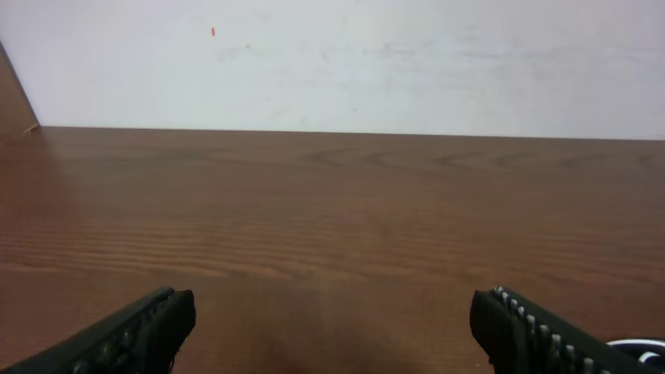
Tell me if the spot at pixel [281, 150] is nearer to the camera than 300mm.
No
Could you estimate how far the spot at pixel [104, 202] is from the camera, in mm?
Around 415mm
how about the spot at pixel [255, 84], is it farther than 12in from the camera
Yes
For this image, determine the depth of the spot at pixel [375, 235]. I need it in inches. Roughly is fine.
Around 15in
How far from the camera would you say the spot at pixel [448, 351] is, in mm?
Around 259mm
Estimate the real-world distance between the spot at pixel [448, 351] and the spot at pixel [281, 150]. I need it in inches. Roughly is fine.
Around 15in
